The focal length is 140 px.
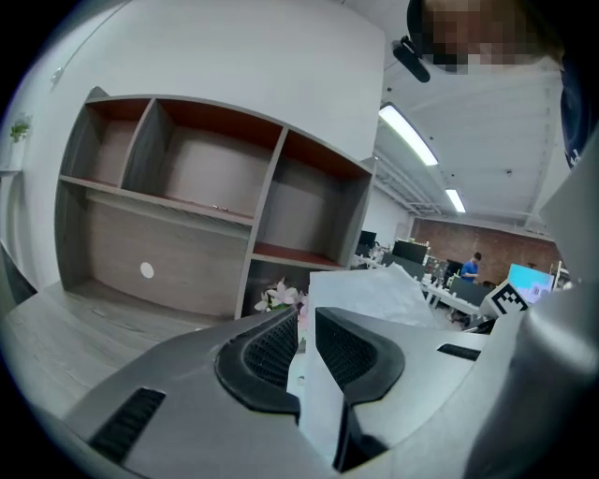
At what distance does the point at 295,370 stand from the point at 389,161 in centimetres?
308.1

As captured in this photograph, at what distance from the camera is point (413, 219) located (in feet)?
12.82

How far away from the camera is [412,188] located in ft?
9.05

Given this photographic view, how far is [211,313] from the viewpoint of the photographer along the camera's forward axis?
379mm

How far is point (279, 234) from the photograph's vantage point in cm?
41.5

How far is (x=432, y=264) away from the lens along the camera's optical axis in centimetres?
157.7

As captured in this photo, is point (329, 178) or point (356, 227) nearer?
point (356, 227)

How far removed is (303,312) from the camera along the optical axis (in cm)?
31.7

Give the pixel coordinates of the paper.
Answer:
(375, 289)

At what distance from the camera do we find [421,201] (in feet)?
9.98

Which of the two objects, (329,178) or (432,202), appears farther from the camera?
(432,202)

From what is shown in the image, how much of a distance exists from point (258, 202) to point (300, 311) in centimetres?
26.0

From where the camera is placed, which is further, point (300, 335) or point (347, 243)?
point (347, 243)

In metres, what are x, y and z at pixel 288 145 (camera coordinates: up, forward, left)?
(0.232, 0.310, 0.033)

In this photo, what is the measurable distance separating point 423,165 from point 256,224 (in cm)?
306.6

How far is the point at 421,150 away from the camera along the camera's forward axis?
4.069ft

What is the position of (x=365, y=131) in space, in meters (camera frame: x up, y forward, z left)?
(0.424, 0.448, -0.247)

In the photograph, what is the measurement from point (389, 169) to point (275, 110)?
2932 millimetres
